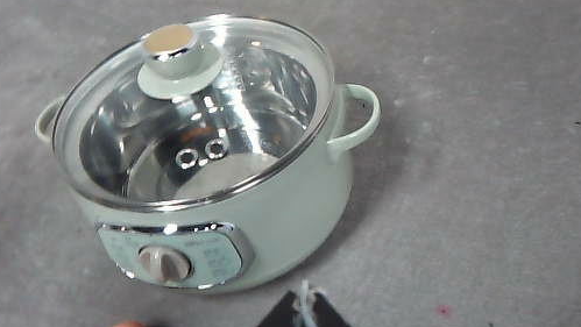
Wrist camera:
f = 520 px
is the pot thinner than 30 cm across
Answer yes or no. Yes
